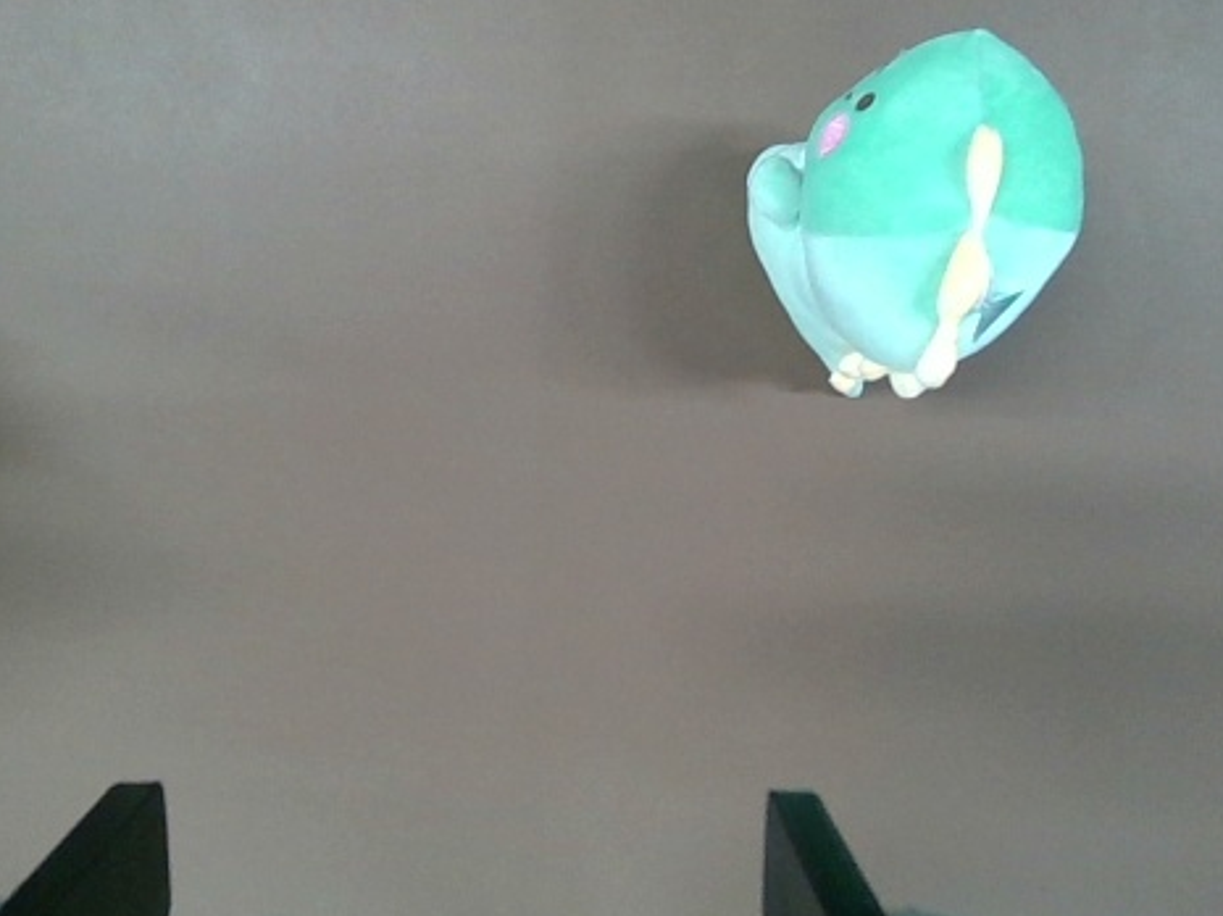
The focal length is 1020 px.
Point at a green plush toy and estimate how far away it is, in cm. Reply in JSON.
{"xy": [919, 217], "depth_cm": 36.6}
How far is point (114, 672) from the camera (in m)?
0.635
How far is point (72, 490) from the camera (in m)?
0.611
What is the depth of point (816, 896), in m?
0.119
